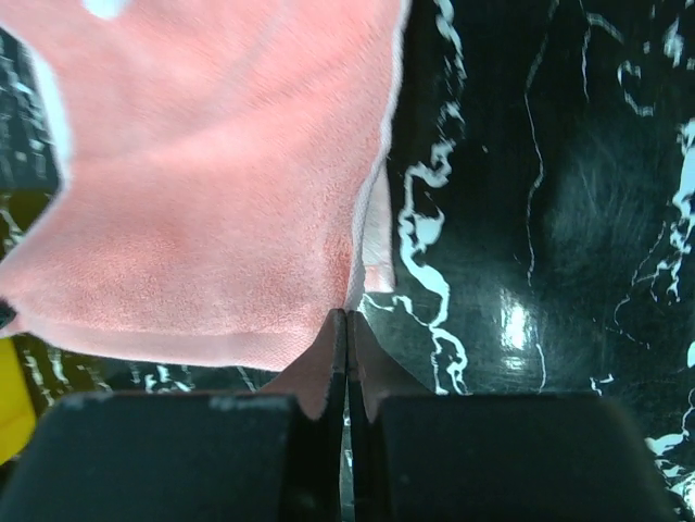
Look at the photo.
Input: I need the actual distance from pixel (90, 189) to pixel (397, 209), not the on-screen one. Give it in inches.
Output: About 7.2 in.
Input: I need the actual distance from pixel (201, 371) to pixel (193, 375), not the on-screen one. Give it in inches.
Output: About 0.4 in.
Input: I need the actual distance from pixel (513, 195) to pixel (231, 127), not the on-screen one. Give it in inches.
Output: About 5.8 in.
